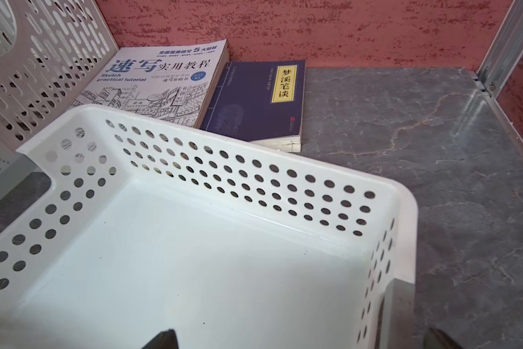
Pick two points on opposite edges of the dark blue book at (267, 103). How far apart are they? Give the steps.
Actual size ≈ 12.9 cm
Opposite edges: (211, 100), (302, 106)
Size in the image = √((302 - 211)² + (106 - 100)²) = 91 px
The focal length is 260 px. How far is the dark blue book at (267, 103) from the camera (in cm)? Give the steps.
Distance from the camera = focal length · actual size / size in the image = 260 · 12.9 / 91 = 36.9 cm
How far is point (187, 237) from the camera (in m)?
0.25
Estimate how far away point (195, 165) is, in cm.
24.0
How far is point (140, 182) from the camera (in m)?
0.29
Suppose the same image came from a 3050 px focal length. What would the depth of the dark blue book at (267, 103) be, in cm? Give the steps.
Distance from the camera = focal length · actual size / size in the image = 3050 · 12.9 / 91 = 432.4 cm
